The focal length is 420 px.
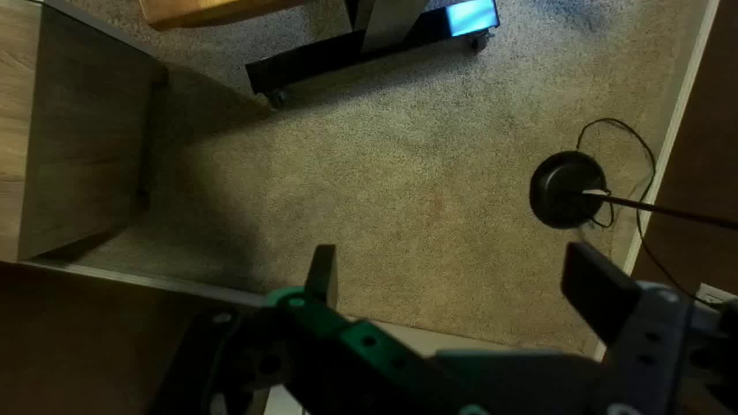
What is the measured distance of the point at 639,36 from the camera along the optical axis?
0.887 meters

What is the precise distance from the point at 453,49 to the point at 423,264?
1.507ft

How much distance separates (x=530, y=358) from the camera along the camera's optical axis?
96 millimetres

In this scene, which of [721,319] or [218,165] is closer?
[721,319]

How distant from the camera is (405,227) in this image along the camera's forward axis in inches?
36.30

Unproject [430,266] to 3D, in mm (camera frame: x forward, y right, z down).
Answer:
(940, 131, 126)

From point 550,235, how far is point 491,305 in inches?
8.13

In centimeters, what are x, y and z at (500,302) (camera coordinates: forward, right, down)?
(96.5, 29.3, 21.2)

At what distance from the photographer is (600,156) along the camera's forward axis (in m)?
0.919

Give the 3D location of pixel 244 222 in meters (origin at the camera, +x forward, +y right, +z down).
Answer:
(0.901, -0.270, 0.027)

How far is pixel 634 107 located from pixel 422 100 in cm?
46.0

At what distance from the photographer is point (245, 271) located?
0.919 meters

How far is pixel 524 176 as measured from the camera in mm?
920

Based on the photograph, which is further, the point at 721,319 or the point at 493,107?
the point at 493,107

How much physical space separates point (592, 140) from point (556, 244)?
23.9 cm

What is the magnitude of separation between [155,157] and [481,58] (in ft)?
2.295

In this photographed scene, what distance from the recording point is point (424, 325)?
96.2 cm

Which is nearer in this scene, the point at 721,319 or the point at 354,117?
the point at 721,319

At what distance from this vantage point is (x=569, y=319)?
0.983 meters

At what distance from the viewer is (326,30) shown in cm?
84.8

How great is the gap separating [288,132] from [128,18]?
0.372 m
